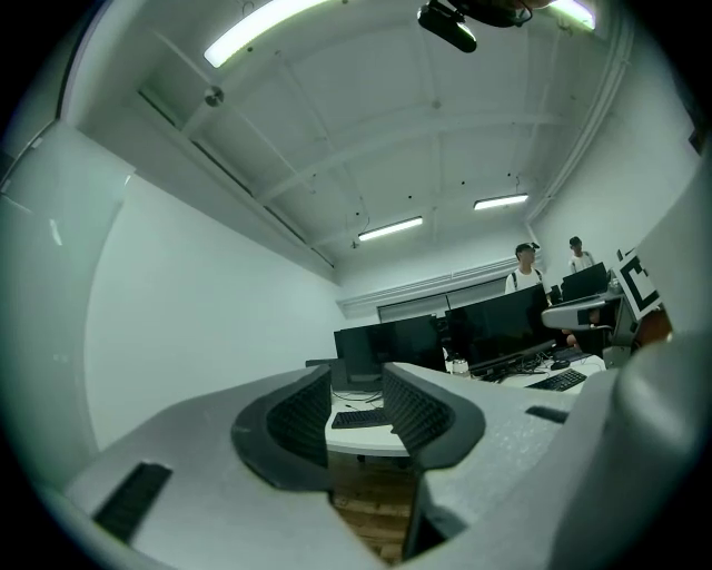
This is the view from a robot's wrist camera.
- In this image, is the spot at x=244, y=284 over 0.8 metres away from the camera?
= Yes
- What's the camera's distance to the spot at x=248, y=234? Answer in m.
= 2.14
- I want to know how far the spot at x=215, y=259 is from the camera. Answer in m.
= 1.43
